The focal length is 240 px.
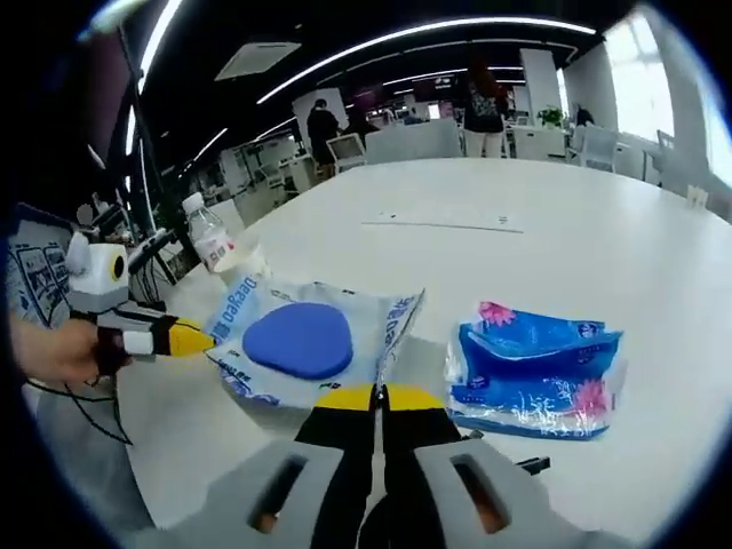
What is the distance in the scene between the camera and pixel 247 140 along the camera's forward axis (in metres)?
4.231

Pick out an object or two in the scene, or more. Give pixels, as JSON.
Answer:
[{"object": "white table", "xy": [641, 263]}]

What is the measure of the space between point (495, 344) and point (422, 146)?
103.0 centimetres

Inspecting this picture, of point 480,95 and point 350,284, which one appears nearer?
point 350,284

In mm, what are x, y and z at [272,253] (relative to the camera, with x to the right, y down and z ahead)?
(-208, -50, 449)

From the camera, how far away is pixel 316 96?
4.137 metres

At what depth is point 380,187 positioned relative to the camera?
0.655 metres

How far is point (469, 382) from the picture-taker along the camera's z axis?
0.498ft

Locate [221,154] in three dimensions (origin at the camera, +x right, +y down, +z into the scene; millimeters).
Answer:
(-3520, -2787, 4088)

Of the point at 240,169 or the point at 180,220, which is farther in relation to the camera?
the point at 240,169

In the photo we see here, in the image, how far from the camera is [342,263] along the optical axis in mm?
348

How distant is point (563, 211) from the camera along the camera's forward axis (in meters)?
0.332

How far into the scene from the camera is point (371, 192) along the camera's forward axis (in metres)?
0.622

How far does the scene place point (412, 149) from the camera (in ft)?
3.196

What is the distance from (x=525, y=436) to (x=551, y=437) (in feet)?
0.067

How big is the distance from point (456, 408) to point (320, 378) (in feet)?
0.323

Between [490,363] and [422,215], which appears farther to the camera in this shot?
[422,215]

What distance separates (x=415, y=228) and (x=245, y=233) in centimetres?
52.4
